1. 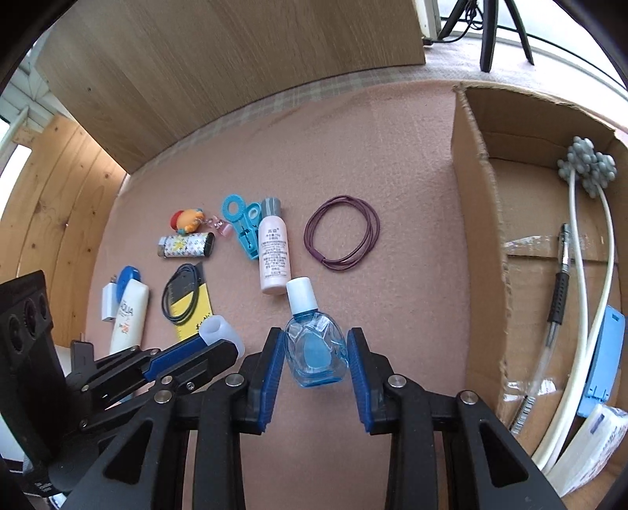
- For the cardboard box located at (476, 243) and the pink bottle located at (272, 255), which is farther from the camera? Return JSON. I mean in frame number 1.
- {"result": "pink bottle"}
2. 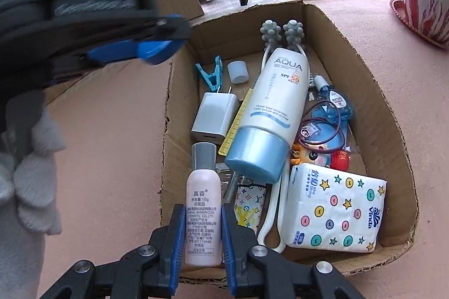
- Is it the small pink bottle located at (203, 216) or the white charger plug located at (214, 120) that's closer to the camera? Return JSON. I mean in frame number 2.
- {"result": "small pink bottle"}
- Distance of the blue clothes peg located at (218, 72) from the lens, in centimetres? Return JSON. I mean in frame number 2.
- {"result_cm": 23.0}
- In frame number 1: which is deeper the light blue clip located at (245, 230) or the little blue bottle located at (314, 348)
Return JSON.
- {"result": "light blue clip"}
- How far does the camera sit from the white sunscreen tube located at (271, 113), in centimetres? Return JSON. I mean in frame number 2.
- {"result_cm": 15.0}
